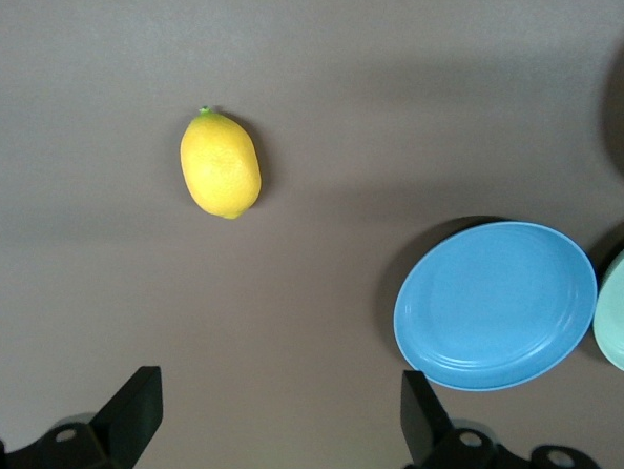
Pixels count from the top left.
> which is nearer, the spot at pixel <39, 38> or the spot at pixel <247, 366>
spot at pixel <39, 38>
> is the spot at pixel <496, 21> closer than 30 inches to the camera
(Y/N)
Y.
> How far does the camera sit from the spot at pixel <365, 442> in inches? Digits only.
19.9
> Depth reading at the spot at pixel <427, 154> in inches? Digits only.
14.5
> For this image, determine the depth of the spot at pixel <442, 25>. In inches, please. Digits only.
12.9
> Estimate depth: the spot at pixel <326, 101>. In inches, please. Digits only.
13.8
